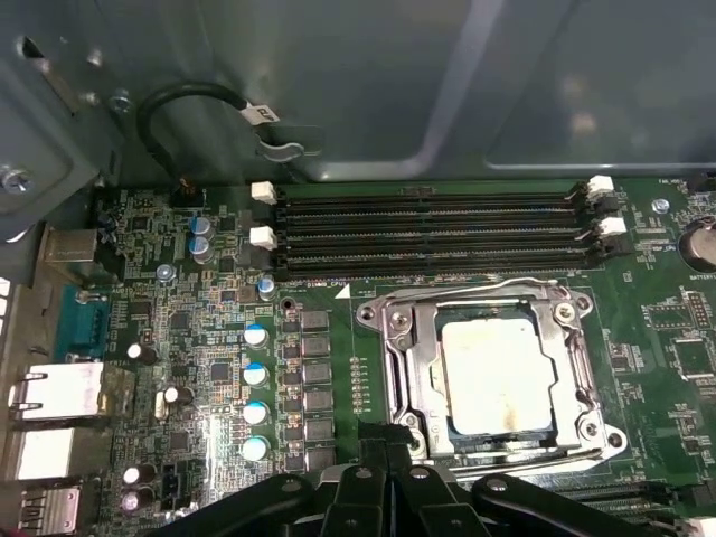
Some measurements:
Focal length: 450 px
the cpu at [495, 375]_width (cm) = 4.4
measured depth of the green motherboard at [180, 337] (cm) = 17.6
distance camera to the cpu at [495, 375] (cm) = 17.2
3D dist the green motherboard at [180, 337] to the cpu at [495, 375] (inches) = 4.9
